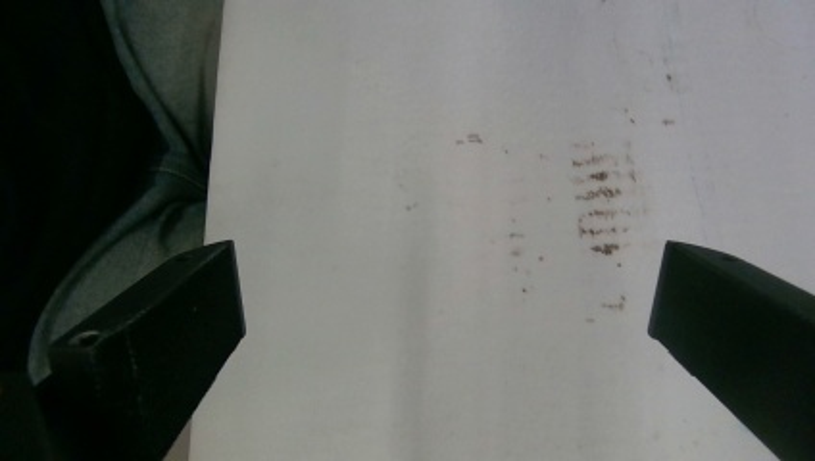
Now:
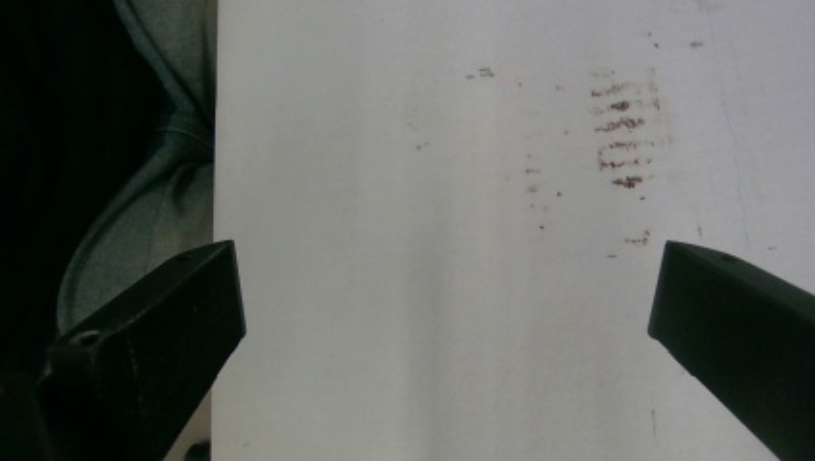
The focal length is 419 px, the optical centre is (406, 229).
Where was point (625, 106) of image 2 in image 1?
[604, 176]
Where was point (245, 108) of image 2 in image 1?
[240, 162]
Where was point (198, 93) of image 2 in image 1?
[192, 135]
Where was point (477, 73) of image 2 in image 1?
[466, 139]
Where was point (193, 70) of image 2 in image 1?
[188, 112]
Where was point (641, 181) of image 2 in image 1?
[617, 249]
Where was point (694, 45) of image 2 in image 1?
[666, 122]
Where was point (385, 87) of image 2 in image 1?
[378, 148]
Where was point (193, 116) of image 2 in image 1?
[185, 157]
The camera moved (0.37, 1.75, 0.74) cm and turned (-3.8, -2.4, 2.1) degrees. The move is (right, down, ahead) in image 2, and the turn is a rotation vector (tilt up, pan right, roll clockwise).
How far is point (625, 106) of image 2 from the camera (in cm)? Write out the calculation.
In image 1: (604, 176)
Lens distortion: small
Corrected for the turn = (604, 176) rotated by (3.8, 2.4, -2.1) degrees = (626, 138)
Shift in y = 138 − 106 = 32 px
Pixels from centre = 138 − 229 = -91 px
Depth = (focal length × move down − pixels from centre × move ahead) ÷ shift = (419 × 1.75 − (-91) × 0.74) ÷ 32 = (733.25 − (-67.34)) ÷ 32 = 800.59 ÷ 32 = 25.0 cm
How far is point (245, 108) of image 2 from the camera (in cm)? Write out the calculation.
In image 1: (240, 162)
Lens distortion: small
Corrected for the turn = (240, 162) rotated by (3.8, 2.4, -2.1) degrees = (255, 140)
Shift in y = 140 − 108 = 32 px
Pixels from centre = 140 − 229 = -89 px
Depth = (focal length × move down − pixels from centre × move ahead) ÷ shift = (419 × 1.75 − (-89) × 0.74) ÷ 32 = (733.25 − (-65.86)) ÷ 32 = 799.11 ÷ 32 = 25.0 cm
